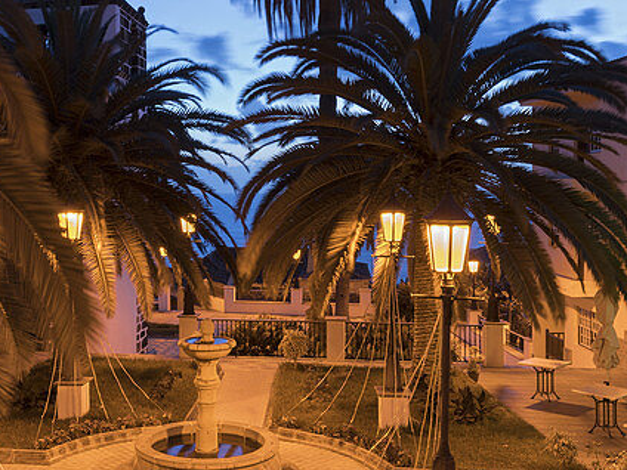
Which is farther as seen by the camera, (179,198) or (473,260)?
(473,260)

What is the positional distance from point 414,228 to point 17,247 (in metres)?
8.23

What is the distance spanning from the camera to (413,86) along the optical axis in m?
12.2

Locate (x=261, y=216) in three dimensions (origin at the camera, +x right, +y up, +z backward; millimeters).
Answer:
(-952, 330, -13195)

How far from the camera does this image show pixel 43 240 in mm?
5258

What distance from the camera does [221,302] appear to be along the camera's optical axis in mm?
25235

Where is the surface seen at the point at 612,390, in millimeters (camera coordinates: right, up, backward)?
(5272, -2775, -14982)

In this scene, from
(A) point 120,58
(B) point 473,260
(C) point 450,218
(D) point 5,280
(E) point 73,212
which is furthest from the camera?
(B) point 473,260

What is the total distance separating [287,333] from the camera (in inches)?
761

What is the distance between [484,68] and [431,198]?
2.15 metres

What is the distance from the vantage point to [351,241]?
12.5 m

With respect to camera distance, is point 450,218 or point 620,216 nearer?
point 450,218

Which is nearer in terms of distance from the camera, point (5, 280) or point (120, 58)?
point (5, 280)

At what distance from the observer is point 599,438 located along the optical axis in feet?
47.9

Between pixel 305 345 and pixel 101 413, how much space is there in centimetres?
610

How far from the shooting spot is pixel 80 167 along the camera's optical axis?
13645mm

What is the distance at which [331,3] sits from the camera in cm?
2294

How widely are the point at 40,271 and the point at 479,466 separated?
8.77 m

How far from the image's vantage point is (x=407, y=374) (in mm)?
15913

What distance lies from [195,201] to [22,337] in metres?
8.19

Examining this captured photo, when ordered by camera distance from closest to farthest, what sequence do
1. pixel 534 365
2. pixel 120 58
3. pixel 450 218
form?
pixel 450 218 → pixel 120 58 → pixel 534 365

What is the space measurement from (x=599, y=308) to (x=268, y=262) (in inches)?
309

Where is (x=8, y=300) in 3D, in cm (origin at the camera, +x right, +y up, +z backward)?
(-264, -57, -641)
